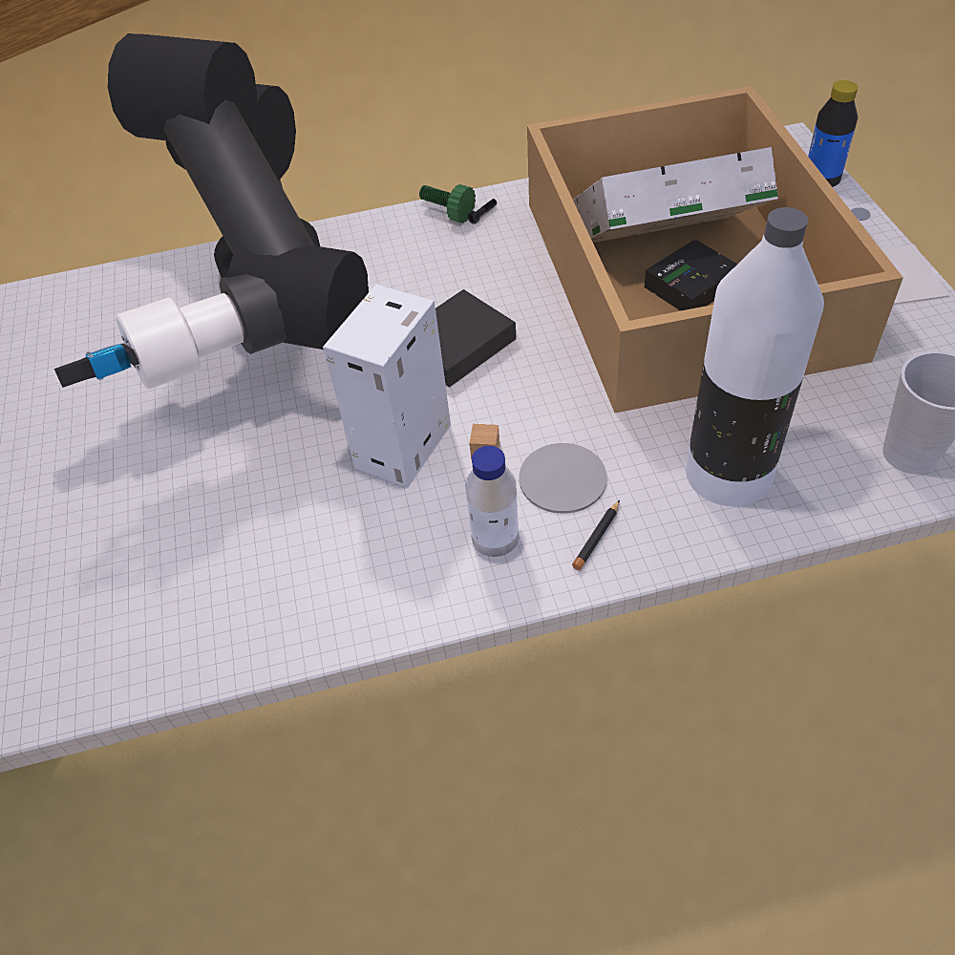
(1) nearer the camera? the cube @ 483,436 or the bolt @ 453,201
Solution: It's the cube.
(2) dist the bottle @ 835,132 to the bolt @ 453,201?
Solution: Around 1.6 feet.
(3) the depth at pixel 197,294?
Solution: It's 3.9 feet away.
